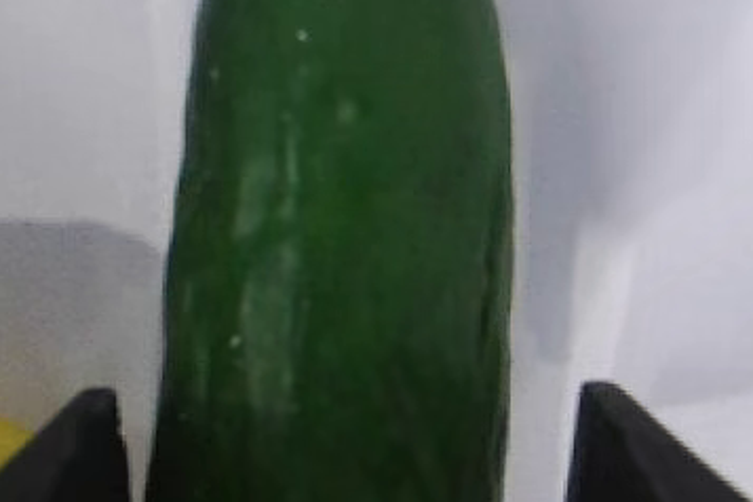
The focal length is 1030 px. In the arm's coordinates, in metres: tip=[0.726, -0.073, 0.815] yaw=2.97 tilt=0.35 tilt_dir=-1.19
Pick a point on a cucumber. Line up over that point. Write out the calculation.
Cucumber: pixel (330, 300)
Spot straight below the gripper: (340, 457)
Offset right in the image ≈ 0.002 m
Offset up in the image ≈ 0.022 m
Image right, in the arm's axes = (cos(yaw), sin(yaw)) = (cos(2.97), sin(2.97)) = (-0.985, 0.171)
Image up, in the arm's axes = (-sin(yaw), cos(yaw)) = (-0.171, -0.985)
Move = offset right × image right + offset up × image up = 0.002 × (-0.985, 0.171) + 0.022 × (-0.171, -0.985) = (-0.006, -0.021) m
New position = tip + move = (0.726, -0.073) + (-0.006, -0.021) = (0.720, -0.094) m
Distance to move = √((-0.006)² + (-0.021)²) = 0.022 m
Lined up to begin with (within 0.02 m)? 0.022 ≥ 0.02, so no
